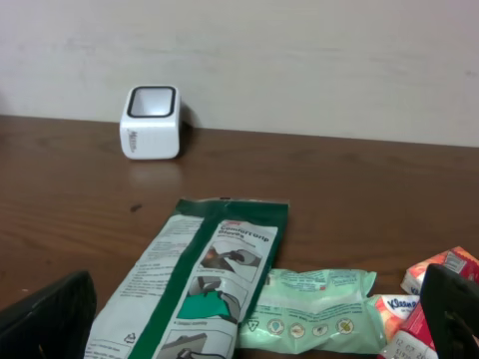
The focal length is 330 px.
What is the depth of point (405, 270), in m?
0.33
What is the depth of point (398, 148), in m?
0.58
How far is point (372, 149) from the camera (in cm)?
57.5
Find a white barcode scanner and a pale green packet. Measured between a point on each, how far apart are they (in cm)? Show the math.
White barcode scanner: at (150, 121), depth ≈ 48.9 cm
Pale green packet: at (313, 313), depth ≈ 26.0 cm
Difference in the image plane ≈ 28.3 cm
Depth difference = 48.9 − 26.0 = 22.9 cm
Straight-line distance = √(difference in the image plane² + depth difference²) = √(28.3² + 22.9²) = 36.4 cm
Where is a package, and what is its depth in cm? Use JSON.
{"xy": [181, 302], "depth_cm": 25.6}
